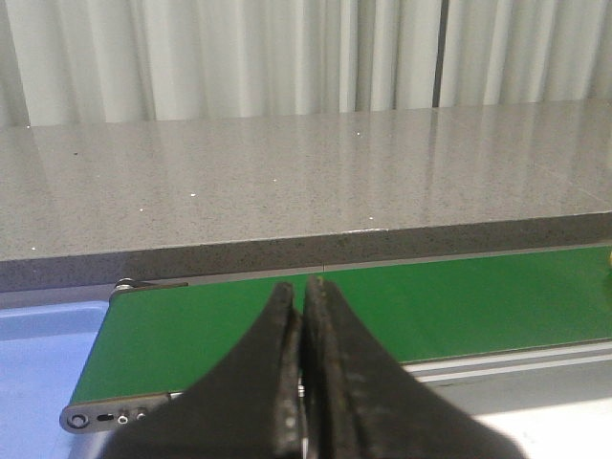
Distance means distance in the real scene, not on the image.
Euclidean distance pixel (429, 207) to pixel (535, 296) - 184 mm
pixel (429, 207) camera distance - 616 mm
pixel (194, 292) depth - 491 mm
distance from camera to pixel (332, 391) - 76 mm
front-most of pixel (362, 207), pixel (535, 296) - pixel (535, 296)
